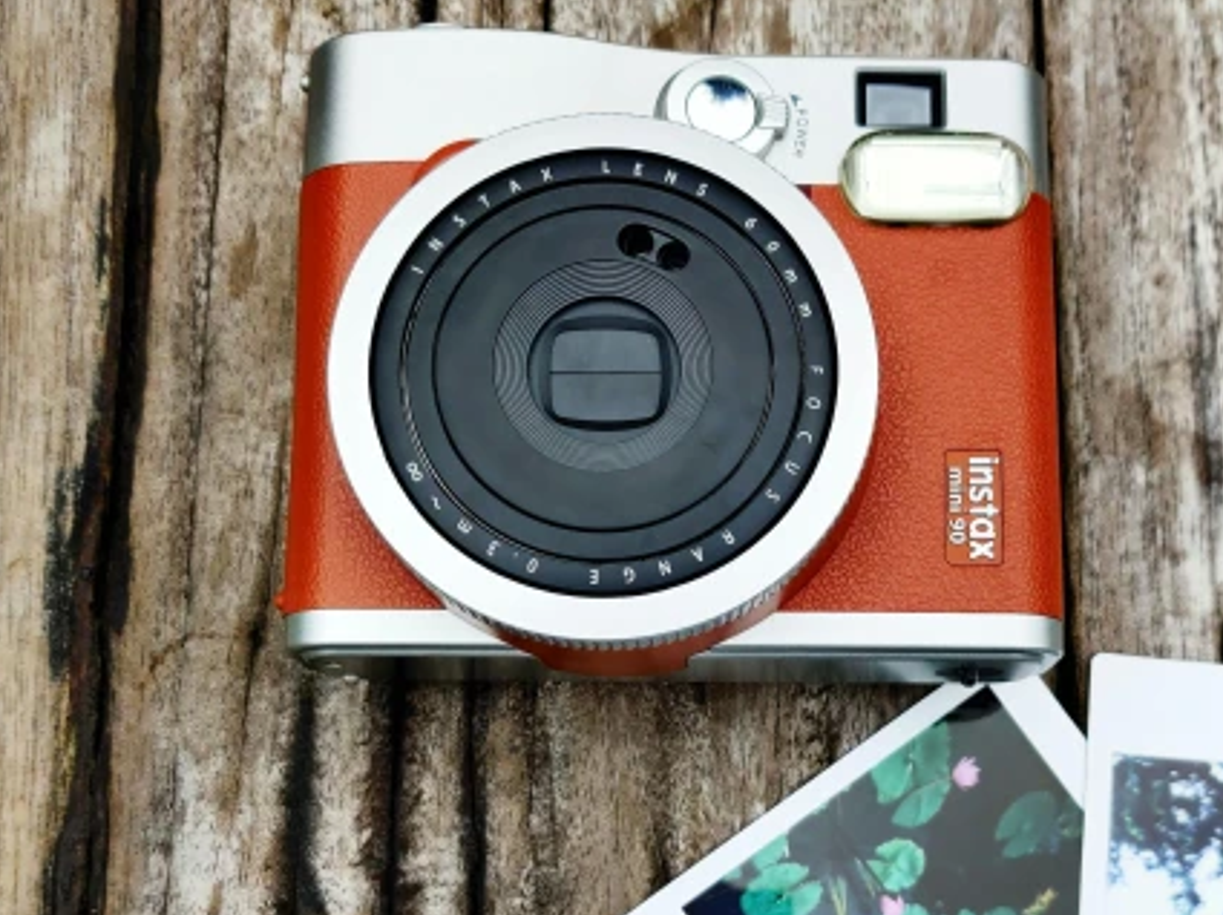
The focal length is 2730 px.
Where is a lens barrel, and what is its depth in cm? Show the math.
Location: (605, 381)
Edges: (335, 335), (870, 427)
Apparent size = √((870 − 335)² + (427 − 335)²) = 543 px
True size ≈ 7.7 cm
Distance = focal length × true size ÷ apparent size = 2730 × 7.7 ÷ 543 = 38.7 cm
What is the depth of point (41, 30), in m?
0.447
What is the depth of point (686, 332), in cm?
38.9
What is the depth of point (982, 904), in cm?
43.0
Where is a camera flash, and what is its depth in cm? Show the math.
Location: (936, 176)
Edges: (841, 176), (1028, 179)
Apparent size = √((1028 − 841)² + (179 − 176)²) = 187 px
True size ≈ 2.8 cm
Distance = focal length × true size ÷ apparent size = 2730 × 2.8 ÷ 187 = 40.9 cm
